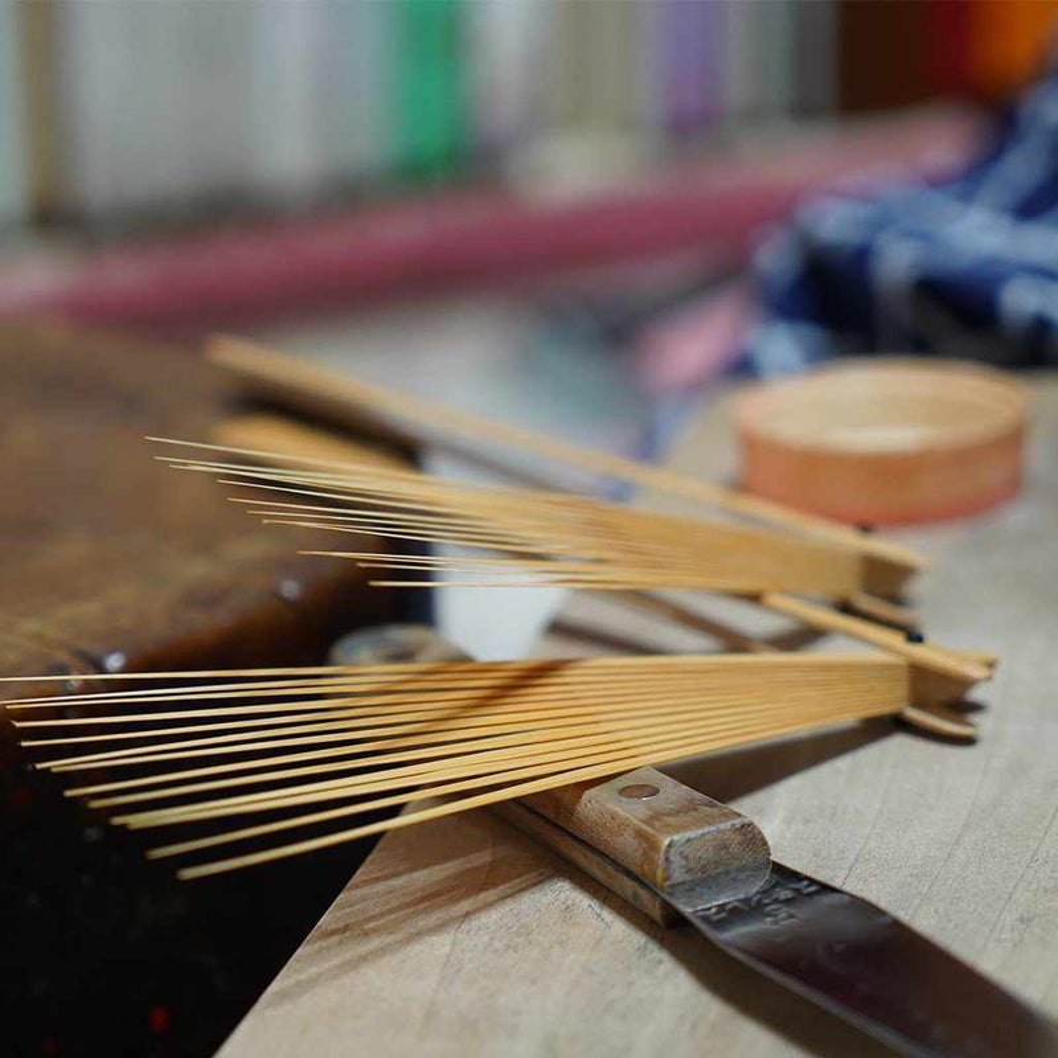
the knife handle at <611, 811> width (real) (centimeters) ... 2.6
